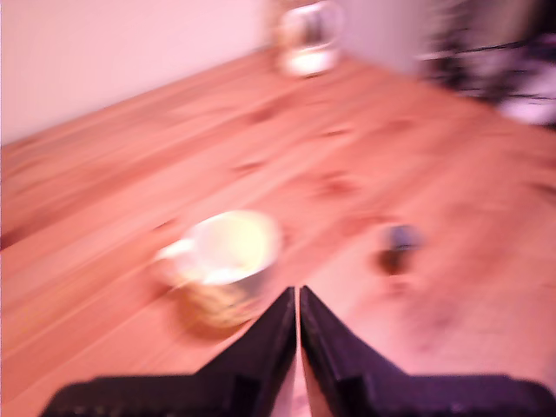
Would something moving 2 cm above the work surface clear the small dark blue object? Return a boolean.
false
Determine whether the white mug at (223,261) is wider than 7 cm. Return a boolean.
true
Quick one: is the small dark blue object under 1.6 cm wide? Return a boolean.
false
